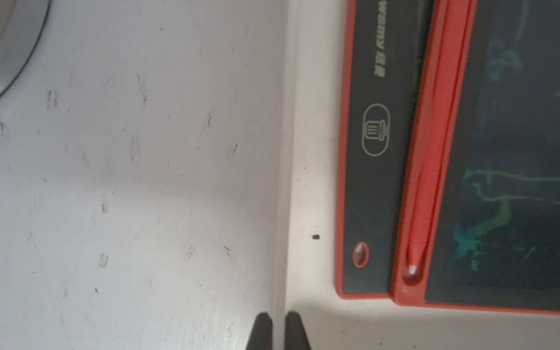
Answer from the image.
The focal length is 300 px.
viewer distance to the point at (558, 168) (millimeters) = 152
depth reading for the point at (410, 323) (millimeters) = 148
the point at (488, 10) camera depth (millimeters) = 140
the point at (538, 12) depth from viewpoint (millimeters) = 144
